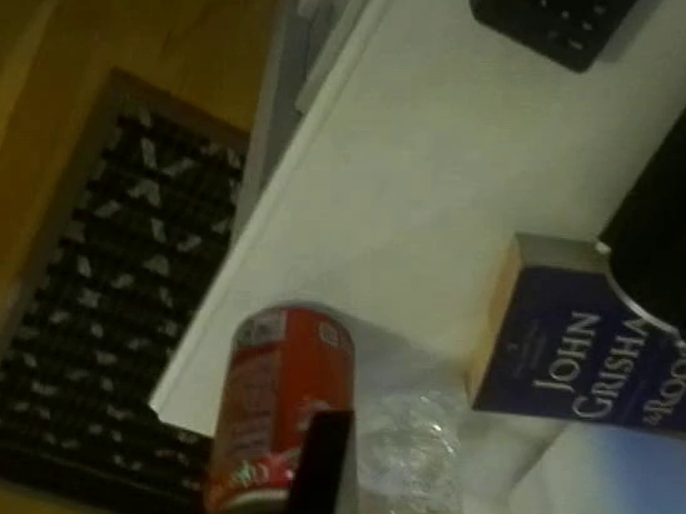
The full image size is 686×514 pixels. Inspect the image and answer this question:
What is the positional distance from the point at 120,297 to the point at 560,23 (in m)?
1.007

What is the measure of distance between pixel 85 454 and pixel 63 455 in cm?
3.3

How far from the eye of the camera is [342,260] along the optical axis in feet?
1.489

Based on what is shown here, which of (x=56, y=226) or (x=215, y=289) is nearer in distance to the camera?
(x=215, y=289)

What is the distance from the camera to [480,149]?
0.409m

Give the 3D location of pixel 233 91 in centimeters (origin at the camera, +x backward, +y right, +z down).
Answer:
(-107.3, -12.1, -18.5)

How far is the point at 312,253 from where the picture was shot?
17.77 inches

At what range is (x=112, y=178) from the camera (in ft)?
3.760

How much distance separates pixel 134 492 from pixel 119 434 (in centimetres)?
14.4

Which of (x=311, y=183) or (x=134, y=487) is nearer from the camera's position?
(x=311, y=183)

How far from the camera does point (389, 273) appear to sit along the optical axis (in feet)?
1.498

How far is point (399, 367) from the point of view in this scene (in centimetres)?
49.8

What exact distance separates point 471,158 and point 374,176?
4.5cm

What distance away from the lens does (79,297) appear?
126.3cm

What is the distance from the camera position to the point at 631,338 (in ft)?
1.413

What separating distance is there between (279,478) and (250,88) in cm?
73.8

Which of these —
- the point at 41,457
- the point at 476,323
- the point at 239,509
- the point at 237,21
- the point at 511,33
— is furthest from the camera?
the point at 41,457

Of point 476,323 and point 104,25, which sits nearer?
point 476,323

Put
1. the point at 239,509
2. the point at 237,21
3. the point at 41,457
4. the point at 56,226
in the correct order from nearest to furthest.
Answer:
the point at 239,509 < the point at 237,21 < the point at 56,226 < the point at 41,457

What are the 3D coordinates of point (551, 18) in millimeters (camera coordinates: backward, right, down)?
(-337, 77, -87)

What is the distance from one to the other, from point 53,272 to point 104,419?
0.284 meters

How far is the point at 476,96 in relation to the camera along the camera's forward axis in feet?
1.293

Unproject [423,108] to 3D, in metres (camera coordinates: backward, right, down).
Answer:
(-0.400, 0.035, -0.064)
